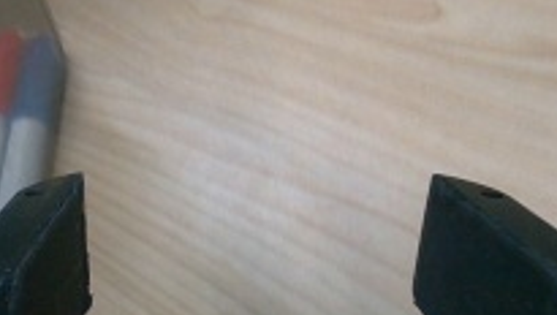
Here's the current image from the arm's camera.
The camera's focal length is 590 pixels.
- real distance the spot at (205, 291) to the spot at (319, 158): 7 cm
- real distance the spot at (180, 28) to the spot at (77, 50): 5 cm
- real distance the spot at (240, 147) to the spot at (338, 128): 4 cm
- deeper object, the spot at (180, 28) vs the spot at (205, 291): The spot at (180, 28)
